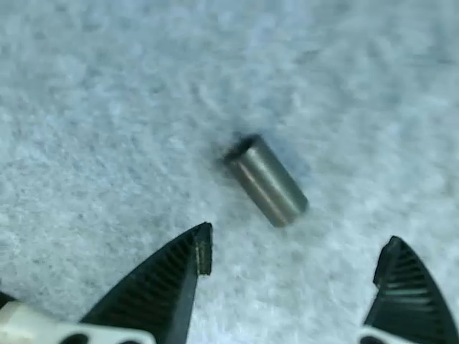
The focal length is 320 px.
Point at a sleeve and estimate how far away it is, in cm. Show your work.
Position in the image: (267, 178)
Edges: (236, 142), (296, 219)
Size in pixels = √((296 - 236)² + (219 - 142)²) = 98 px
Real size ≈ 3.8 cm
Distance from the camera = focal length · real size / size in pixels = 320 · 3.8 / 98 = 12.4 cm
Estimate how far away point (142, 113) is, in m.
0.126
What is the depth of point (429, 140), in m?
0.126
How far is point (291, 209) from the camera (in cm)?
12.6
